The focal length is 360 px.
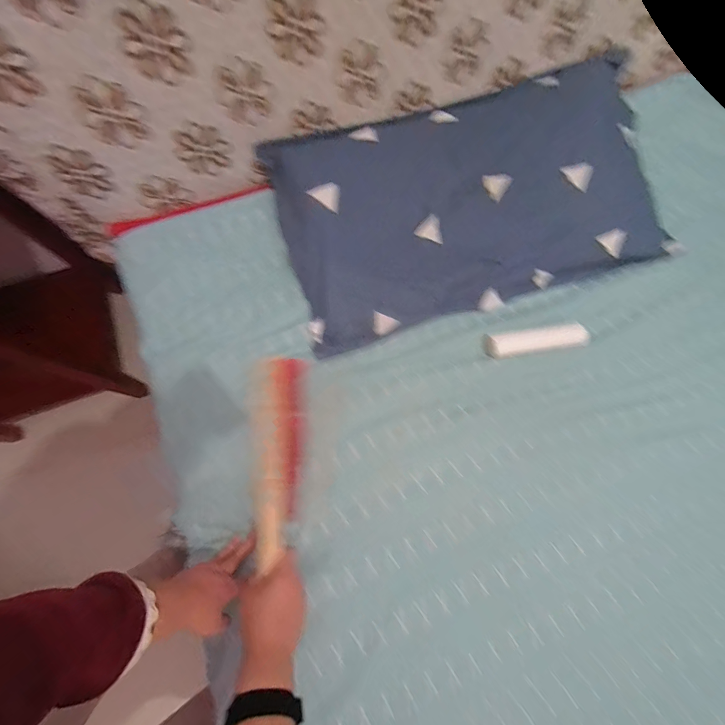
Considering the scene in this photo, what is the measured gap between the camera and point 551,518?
579 mm

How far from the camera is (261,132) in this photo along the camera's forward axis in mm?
626

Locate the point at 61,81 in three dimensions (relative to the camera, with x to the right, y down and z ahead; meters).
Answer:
(-0.405, -0.377, 0.478)

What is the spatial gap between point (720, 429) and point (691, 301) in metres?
0.243

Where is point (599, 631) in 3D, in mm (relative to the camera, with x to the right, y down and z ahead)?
(357, 404, 536)

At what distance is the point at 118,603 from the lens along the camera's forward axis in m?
0.354

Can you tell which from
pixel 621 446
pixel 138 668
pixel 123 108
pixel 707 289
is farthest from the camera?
pixel 138 668

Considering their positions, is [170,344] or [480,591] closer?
[480,591]

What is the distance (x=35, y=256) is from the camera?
106.4 centimetres

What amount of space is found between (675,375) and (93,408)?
5.289ft

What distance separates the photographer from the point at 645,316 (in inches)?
26.58

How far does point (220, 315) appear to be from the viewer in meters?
0.657

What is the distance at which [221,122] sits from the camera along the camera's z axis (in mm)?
586

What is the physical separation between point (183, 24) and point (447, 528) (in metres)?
0.825

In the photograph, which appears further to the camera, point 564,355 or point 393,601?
point 564,355

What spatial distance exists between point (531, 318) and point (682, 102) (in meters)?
0.639

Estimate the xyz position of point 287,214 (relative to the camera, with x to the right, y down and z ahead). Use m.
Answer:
(-0.142, -0.280, 0.674)

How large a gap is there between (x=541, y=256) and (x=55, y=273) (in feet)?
4.565

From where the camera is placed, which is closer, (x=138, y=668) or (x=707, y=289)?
(x=707, y=289)

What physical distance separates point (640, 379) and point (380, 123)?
679 millimetres

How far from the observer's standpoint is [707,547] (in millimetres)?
563

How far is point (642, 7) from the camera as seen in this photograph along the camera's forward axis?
0.675 metres

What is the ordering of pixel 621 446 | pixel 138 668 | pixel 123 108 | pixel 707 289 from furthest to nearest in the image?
pixel 138 668
pixel 707 289
pixel 621 446
pixel 123 108
